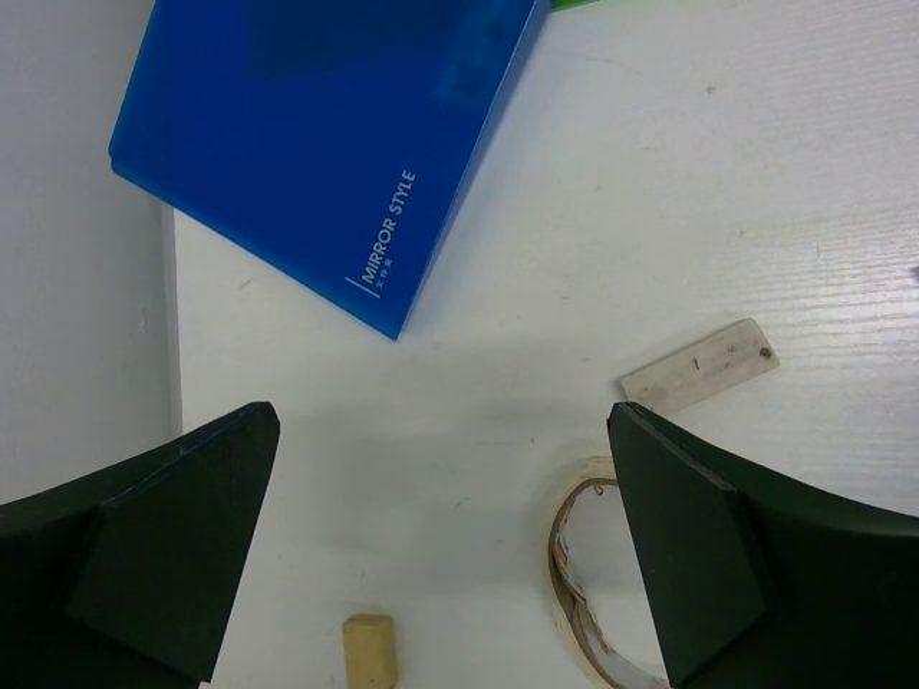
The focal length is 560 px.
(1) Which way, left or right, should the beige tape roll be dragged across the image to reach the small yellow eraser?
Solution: left
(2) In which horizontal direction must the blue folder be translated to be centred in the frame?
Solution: right
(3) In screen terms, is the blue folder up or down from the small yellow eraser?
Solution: up
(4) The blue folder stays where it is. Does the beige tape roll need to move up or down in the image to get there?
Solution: up
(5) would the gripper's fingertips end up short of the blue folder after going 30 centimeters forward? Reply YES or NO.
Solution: NO
